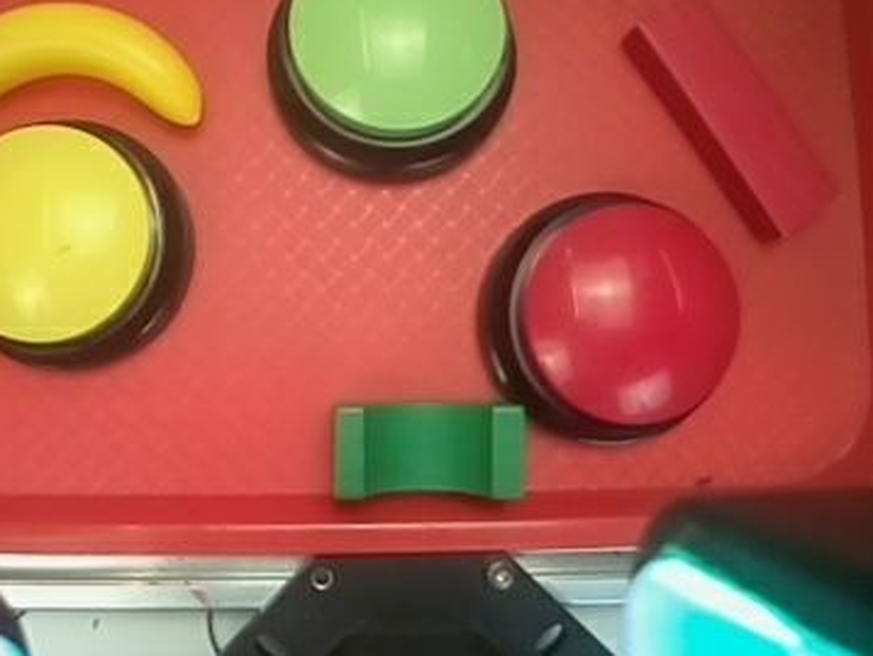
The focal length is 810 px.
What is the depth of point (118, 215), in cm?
25.6
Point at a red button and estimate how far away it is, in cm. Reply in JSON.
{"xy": [623, 315], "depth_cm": 25.2}
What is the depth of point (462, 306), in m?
0.290
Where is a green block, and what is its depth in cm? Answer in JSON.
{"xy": [427, 449], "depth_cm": 27.4}
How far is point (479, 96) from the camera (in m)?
0.264
